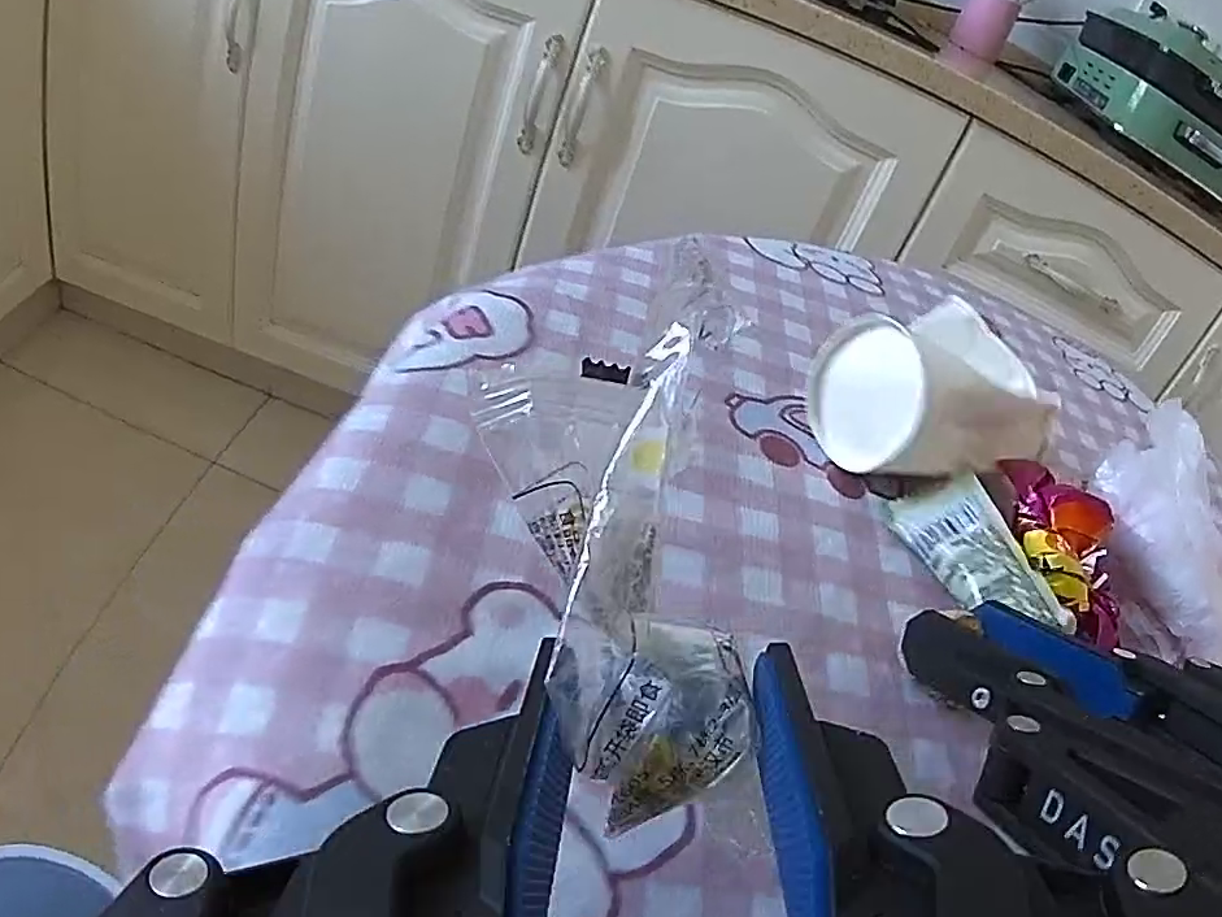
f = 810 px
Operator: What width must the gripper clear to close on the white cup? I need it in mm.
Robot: 53 millimeters
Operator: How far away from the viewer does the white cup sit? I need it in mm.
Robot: 252 millimeters
